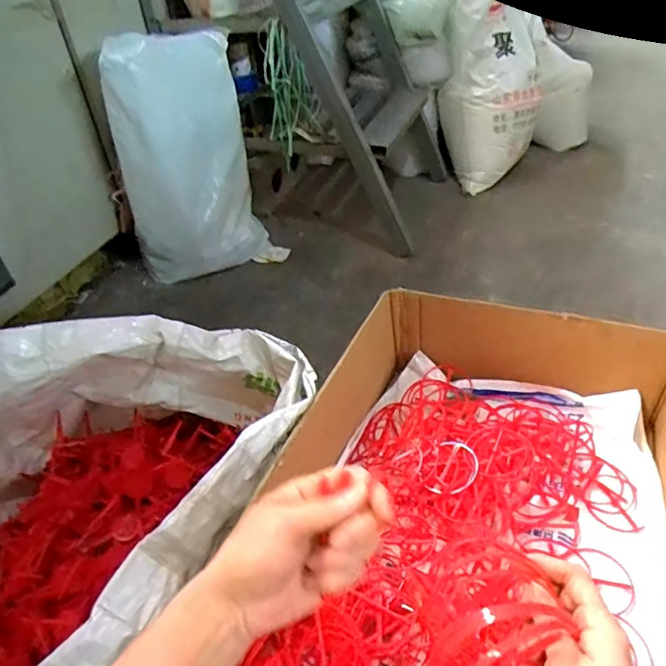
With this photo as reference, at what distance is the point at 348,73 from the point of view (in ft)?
5.646

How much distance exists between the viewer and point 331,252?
57.48 inches

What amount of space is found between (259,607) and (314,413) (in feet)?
1.309

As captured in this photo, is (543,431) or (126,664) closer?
(126,664)

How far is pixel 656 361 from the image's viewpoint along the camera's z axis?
29.90 inches

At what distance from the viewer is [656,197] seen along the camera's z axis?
158.9cm

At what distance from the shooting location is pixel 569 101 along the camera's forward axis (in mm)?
1819

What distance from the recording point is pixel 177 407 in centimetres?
84.2

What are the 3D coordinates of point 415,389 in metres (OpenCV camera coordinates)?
(0.144, 0.099, 0.883)

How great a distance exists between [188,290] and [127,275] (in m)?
0.186

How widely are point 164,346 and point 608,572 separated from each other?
0.679 metres

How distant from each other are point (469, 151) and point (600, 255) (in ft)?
1.837

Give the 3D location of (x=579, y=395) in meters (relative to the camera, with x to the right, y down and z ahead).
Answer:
(0.410, 0.103, 0.842)

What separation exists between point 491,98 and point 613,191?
0.498 meters

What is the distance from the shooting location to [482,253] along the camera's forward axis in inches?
56.22

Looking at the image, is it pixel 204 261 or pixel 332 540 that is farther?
pixel 204 261

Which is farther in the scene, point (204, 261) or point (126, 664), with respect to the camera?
point (204, 261)

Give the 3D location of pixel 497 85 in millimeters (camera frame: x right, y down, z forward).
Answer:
(516, -778, 1592)

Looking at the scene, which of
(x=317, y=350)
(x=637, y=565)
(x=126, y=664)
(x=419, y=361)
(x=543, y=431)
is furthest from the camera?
(x=317, y=350)

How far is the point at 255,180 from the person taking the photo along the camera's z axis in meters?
1.621

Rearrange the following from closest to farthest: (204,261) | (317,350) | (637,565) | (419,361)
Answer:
(637,565)
(419,361)
(317,350)
(204,261)

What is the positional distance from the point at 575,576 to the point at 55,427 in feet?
2.594

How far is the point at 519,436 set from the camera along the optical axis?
2.498 ft
